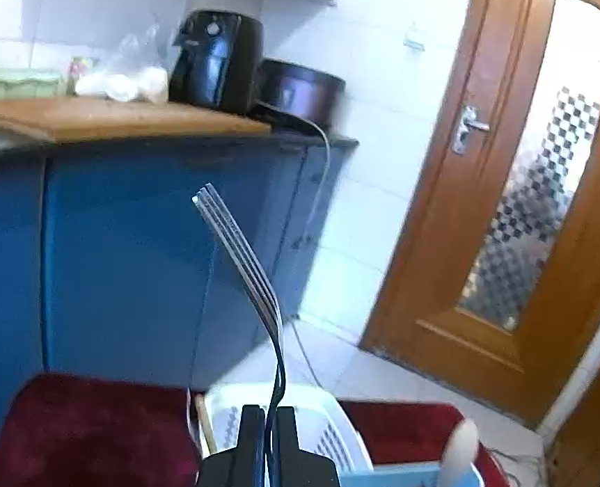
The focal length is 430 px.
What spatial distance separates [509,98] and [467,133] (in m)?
0.210

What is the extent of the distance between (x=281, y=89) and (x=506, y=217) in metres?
0.895

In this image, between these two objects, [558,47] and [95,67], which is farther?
[558,47]

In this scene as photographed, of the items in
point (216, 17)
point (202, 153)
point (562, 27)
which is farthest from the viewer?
point (562, 27)

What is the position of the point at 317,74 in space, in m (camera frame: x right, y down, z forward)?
(0.061, -0.556, 1.332)

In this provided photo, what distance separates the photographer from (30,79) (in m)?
0.764

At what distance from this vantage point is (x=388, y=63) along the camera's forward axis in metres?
1.479

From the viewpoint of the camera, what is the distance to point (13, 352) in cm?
51.4

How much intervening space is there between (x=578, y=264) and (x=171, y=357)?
139.3 centimetres

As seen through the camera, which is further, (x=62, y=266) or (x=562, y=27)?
(x=562, y=27)

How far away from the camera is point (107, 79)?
846 mm

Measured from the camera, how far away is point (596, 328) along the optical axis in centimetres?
133.0

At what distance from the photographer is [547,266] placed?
1392 mm

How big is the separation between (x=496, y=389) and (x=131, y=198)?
1.534 metres

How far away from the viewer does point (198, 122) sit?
0.739 metres

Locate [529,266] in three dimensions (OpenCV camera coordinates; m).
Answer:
(0.849, 0.057, 1.433)

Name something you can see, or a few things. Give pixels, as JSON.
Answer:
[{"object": "metal fork", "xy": [243, 261]}]

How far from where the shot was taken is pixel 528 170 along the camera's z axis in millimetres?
1366
